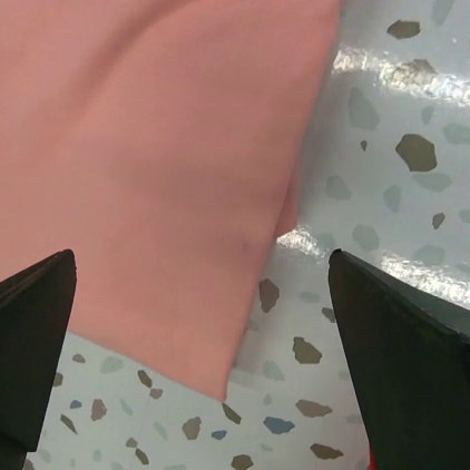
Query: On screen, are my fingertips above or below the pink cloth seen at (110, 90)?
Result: Below
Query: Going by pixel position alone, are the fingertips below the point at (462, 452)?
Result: No
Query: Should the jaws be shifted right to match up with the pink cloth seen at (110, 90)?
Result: No
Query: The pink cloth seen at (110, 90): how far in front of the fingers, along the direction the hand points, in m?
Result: 0.117
